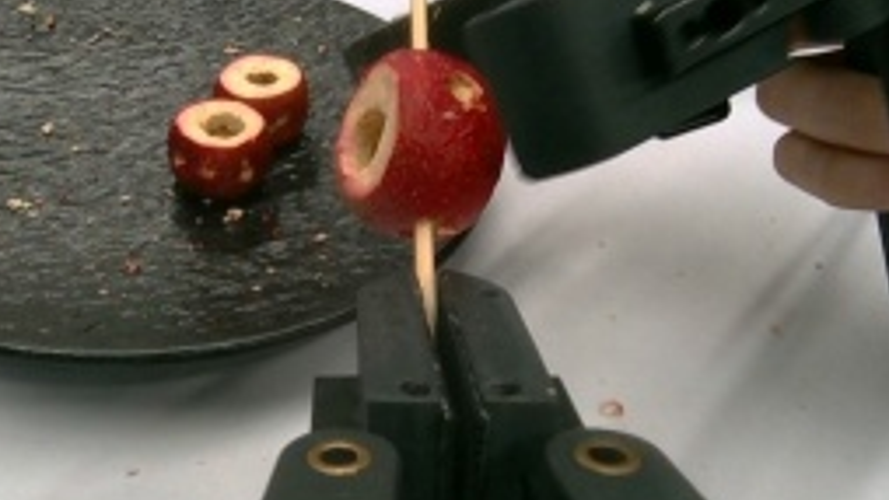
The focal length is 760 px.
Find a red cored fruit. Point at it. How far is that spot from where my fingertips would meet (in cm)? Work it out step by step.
Where the fingertips would meet: at (415, 344), depth ≈ 11.4 cm
Red cored fruit: at (418, 145), depth ≈ 10.5 cm
Ahead = object depth - fingertip depth = 10.5 - 11.4 = -0.9 cm
Right of the fingertips ≈ 0.0 cm
Down from the fingertips ≈ -2.8 cm
Straight-line distance = sqrt(ahead^2 + right^2 + down^2) = sqrt((-0.9)^2 + 0.0^2 + (-2.8)^2) = 2.9 cm
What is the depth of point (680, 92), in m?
0.102
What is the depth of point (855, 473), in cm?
18.9
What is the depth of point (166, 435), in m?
0.175
